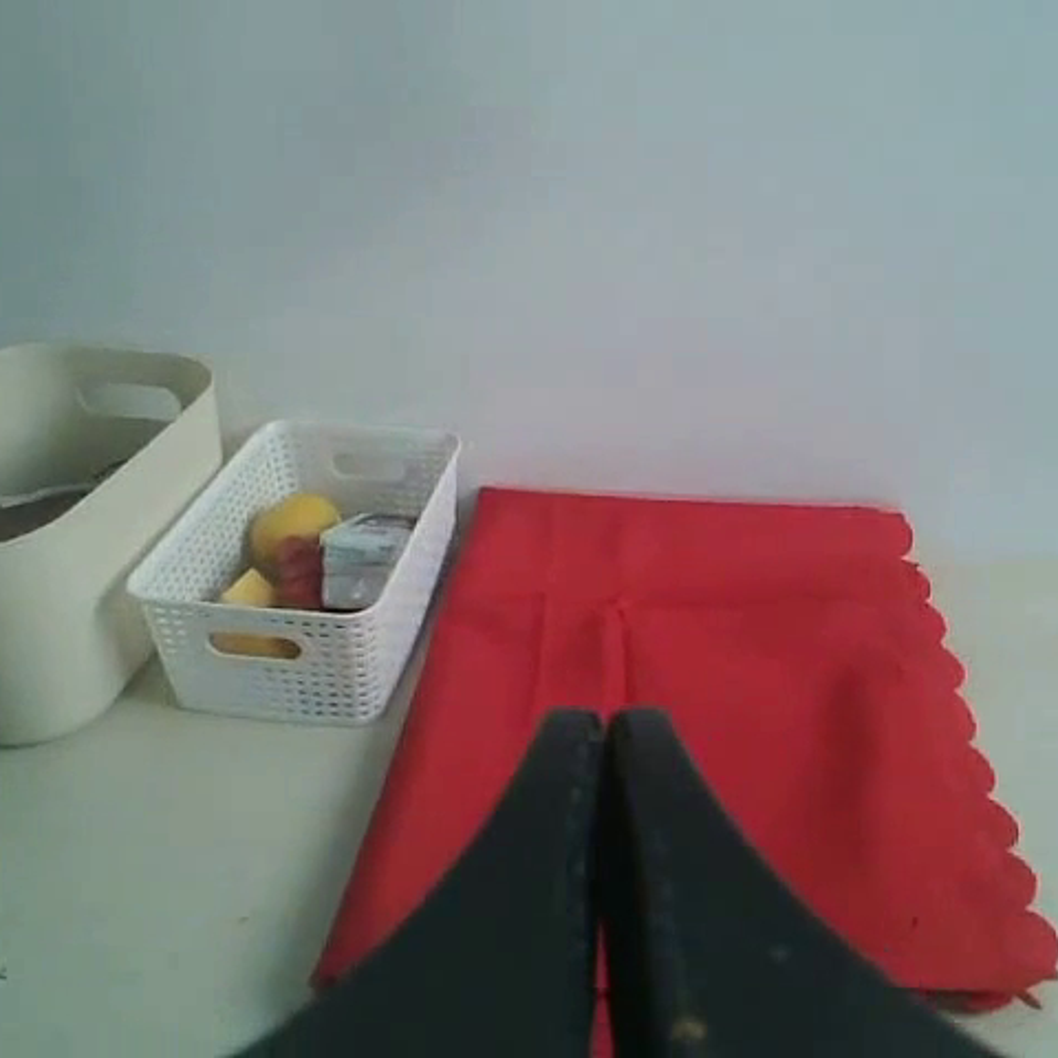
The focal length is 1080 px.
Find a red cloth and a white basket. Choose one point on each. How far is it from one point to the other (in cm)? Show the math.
Red cloth: pixel (785, 629), depth ~ 69.2 cm
White basket: pixel (384, 472), depth ~ 79.1 cm
Offset across the image ~ 29.3 cm
Depth offset = 79.1 - 69.2 = 9.9 cm
Distance = sqrt(offset across the image**2 + depth offset**2) = sqrt(29.3**2 + 9.9**2) = 30.9 cm
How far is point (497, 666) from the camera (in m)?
0.663
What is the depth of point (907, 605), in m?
0.709
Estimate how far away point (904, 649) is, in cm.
67.5
